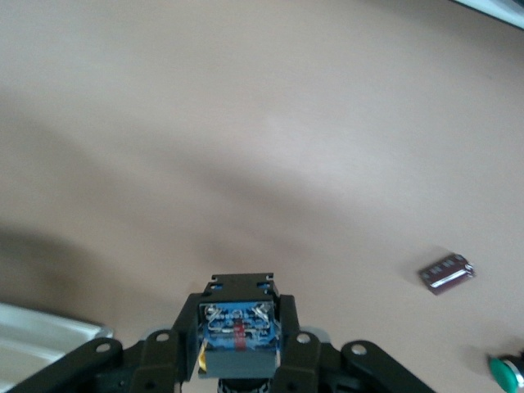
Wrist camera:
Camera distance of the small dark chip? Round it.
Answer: 0.37 m
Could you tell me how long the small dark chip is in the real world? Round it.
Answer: 0.06 m
